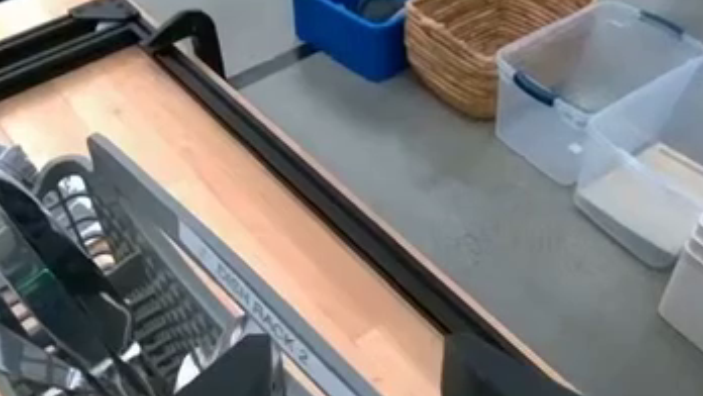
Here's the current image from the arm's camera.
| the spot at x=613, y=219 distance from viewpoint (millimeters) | 1633 |
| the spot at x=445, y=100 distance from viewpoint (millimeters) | 2000 |
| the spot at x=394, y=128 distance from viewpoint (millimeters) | 1953 |
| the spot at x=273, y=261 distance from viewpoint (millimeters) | 497 |
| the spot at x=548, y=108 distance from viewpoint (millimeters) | 1666 |
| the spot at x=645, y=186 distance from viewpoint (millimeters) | 1547 |
